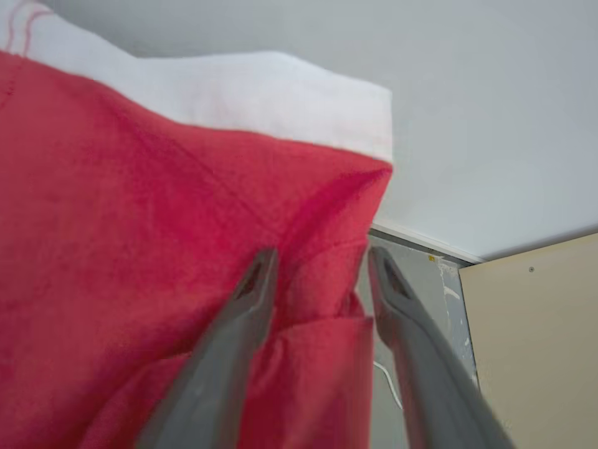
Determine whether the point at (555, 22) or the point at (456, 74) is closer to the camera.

The point at (555, 22).

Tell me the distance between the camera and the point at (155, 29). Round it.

31 cm.

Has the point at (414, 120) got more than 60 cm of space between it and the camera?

No.

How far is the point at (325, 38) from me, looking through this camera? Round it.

31 cm.

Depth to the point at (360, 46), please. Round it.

31 cm.

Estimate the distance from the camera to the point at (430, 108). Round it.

36 cm.

